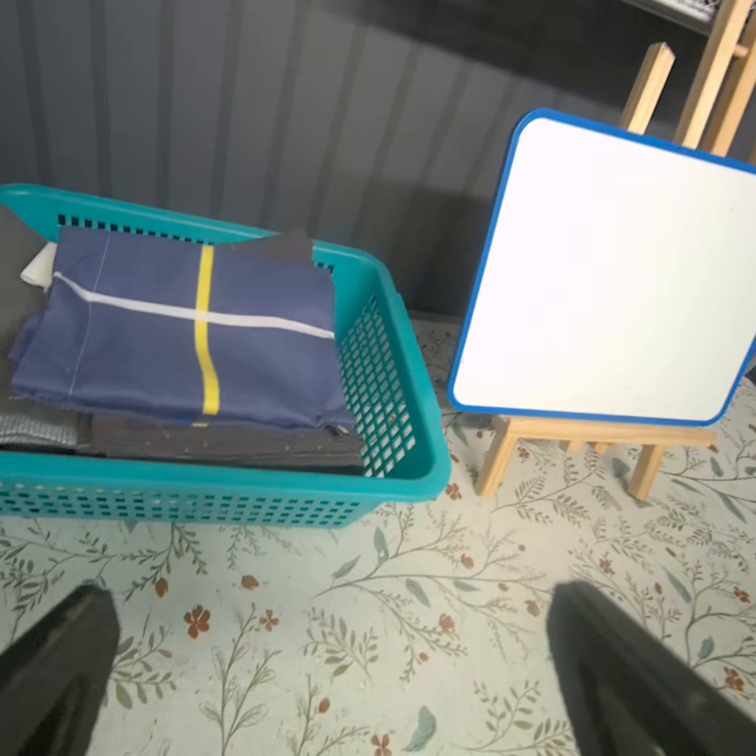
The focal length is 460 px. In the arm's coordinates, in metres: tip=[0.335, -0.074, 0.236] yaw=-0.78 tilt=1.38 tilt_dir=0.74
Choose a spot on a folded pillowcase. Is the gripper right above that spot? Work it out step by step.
Folded pillowcase: at (182, 333)
Where the gripper would land: below the image
Gap right in the image ≈ -0.076 m
Gap up in the image ≈ 0.210 m
Image right, in the arm's axes = (cos(yaw), sin(yaw)) = (cos(-0.78), sin(-0.78)) = (0.711, -0.703)
Image up, in the arm's axes = (-sin(yaw), cos(yaw)) = (0.703, 0.711)
Move = gap right × image right + gap up × image up = -0.076 × (0.711, -0.703) + 0.210 × (0.703, 0.711) = (0.094, 0.203) m
Target = tip + move = (0.335, -0.074) + (0.094, 0.203) = (0.429, 0.129) m
Distance to move = √(0.094² + 0.203²) = 0.224 m
Lined up (within 0.02 m)? 0.224 ≥ 0.02, so no
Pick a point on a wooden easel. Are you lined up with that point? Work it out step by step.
Wooden easel: at (714, 68)
Where the gripper would land: below the image
Gap right in the image ≈ 0.263 m
Gap up in the image ≈ 0.325 m
Image right, in the arm's axes = (cos(yaw), sin(yaw)) = (cos(-0.78), sin(-0.78)) = (0.711, -0.703)
Image up, in the arm's axes = (-sin(yaw), cos(yaw)) = (0.703, 0.711)
Move = gap right × image right + gap up × image up = 0.263 × (0.711, -0.703) + 0.325 × (0.703, 0.711) = (0.415, 0.046) m
Target = tip + move = (0.335, -0.074) + (0.415, 0.046) = (0.750, -0.028) m
Distance to move = √(0.415² + 0.046²) = 0.418 m
Lined up (within 0.02 m)? 0.418 ≥ 0.02, so no
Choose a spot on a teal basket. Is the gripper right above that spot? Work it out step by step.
Teal basket: at (97, 470)
Where the gripper would land: below the image
Gap right in the image ≈ -0.091 m
Gap up in the image ≈ 0.099 m
Image right, in the arm's axes = (cos(yaw), sin(yaw)) = (cos(-0.78), sin(-0.78)) = (0.711, -0.703)
Image up, in the arm's axes = (-sin(yaw), cos(yaw)) = (0.703, 0.711)
Move = gap right × image right + gap up × image up = -0.091 × (0.711, -0.703) + 0.099 × (0.703, 0.711) = (0.005, 0.134) m
Target = tip + move = (0.335, -0.074) + (0.005, 0.134) = (0.340, 0.060) m
Distance to move = √(0.005² + 0.134²) = 0.134 m
Lined up (within 0.02 m)? 0.134 ≥ 0.02, so no
